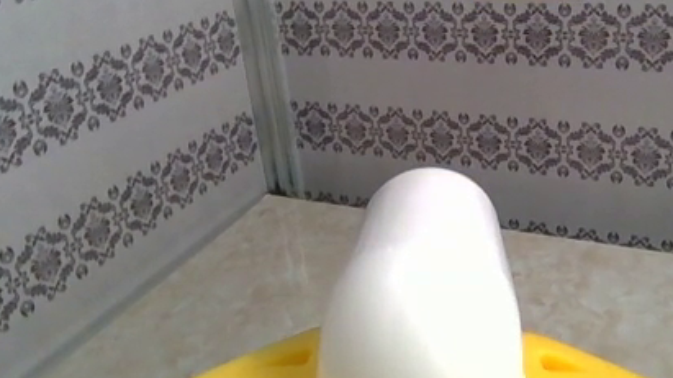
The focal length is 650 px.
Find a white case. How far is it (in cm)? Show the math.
Position in the image: (423, 324)
Opposite edges: (320, 344), (521, 344)
Size in the image = 521 - 320 = 201 px
Actual size ≈ 2.0 cm
Depth = focal length × actual size / size in the image = 650 × 2.0 / 201 = 6.5 cm
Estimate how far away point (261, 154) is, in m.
0.87
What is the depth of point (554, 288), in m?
0.61
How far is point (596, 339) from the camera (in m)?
0.54
